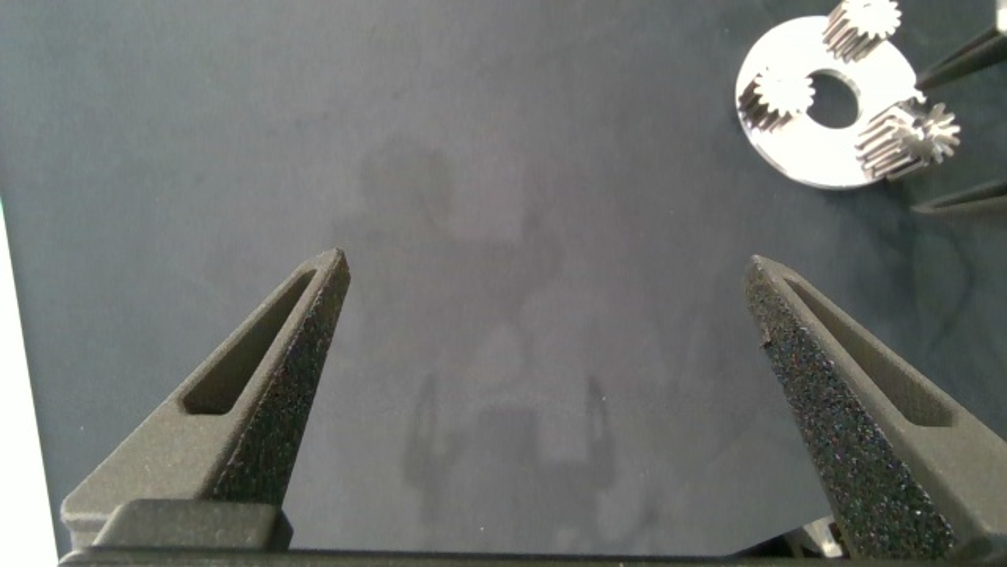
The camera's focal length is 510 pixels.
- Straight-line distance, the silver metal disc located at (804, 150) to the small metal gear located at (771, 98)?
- 1.8 in
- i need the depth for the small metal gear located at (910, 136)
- 12.3 in
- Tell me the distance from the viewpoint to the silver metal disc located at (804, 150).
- 13.9 in
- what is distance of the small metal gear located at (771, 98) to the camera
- 13.3 in
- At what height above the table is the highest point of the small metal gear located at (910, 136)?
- 2.1 in
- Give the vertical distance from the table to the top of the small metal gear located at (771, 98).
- 1.1 in
